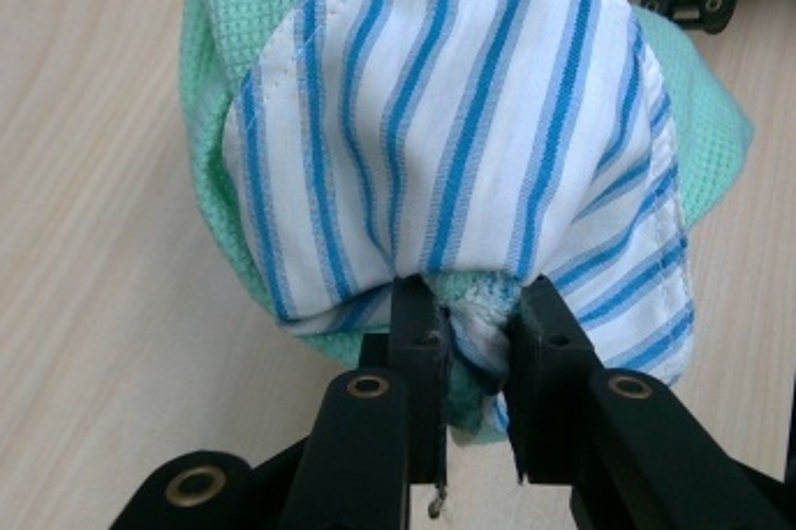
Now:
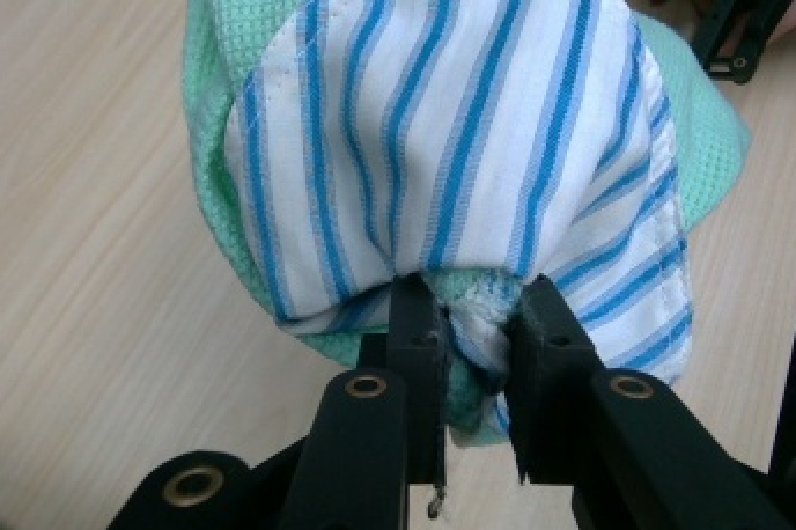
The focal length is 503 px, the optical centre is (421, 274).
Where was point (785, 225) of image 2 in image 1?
[776, 213]
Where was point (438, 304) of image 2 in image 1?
moved
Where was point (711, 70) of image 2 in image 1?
[676, 17]
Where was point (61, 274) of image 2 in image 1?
out of view
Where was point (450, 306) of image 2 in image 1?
moved
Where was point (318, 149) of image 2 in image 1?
moved
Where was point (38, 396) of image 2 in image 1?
out of view
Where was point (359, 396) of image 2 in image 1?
on the gripper
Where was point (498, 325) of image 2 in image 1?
moved
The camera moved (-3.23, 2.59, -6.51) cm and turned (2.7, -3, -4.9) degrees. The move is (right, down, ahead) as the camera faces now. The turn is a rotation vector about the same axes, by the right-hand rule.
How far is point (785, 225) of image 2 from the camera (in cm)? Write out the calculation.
In image 1: (776, 213)
Lens distortion: small
Corrected for the turn = (776, 213) rotated by (-2.7, 3, 4.9) degrees = (819, 268)
Parallax in y = 268 - 225 = 43 px
Pixels from centre = 268 - 274 = -6 px
Depth = (focal length * move down - pixels from centre * move ahead) / parallax = (503 * 2.59 - (-6) * (-6.51)) / 43 = (1302.77 - 39.06) / 43 = 1263.71 / 43 = 29.4 cm
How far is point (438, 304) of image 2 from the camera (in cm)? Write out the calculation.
In image 1: it moved, so can't triangulate
Estimated depth: about 9.1 cm
